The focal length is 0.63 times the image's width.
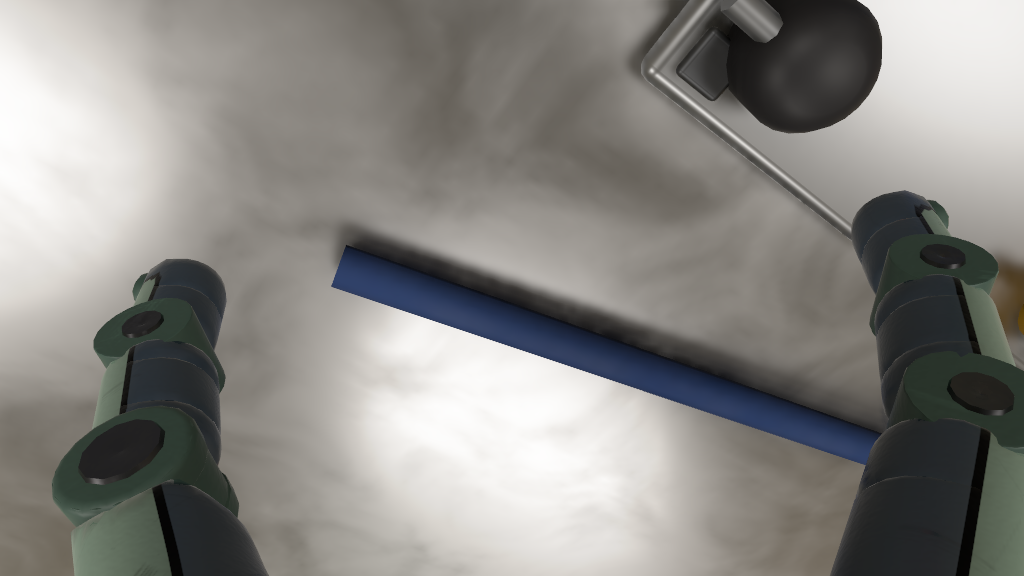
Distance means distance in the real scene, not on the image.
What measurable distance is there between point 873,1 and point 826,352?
0.139m

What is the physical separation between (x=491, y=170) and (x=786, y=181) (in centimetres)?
9.6

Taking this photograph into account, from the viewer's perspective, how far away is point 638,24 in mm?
189

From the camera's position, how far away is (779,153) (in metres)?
0.203

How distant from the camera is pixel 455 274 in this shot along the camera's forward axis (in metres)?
0.236

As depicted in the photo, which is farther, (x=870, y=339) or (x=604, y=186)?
(x=870, y=339)

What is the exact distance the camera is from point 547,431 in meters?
0.284

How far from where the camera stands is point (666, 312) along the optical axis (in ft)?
0.819

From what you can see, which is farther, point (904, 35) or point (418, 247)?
point (418, 247)

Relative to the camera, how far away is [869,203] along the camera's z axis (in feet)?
0.285

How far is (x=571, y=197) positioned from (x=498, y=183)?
25 millimetres

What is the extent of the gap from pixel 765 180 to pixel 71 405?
0.929ft

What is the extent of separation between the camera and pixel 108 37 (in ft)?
0.610

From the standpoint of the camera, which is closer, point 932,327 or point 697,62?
point 932,327

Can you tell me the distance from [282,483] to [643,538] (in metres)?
0.180

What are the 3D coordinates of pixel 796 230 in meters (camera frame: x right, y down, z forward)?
(0.101, -0.020, 0.231)

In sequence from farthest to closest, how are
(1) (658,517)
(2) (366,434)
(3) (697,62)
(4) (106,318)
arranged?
(1) (658,517) → (2) (366,434) → (4) (106,318) → (3) (697,62)

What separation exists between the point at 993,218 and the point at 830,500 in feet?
0.533

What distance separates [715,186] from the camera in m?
0.220

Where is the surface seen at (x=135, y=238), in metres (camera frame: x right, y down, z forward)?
(-0.130, -0.017, 0.223)

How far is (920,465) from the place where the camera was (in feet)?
0.167

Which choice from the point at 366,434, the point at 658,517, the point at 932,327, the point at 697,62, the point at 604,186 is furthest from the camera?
the point at 658,517

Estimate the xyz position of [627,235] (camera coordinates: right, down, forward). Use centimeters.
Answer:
(4.1, -1.9, 22.9)
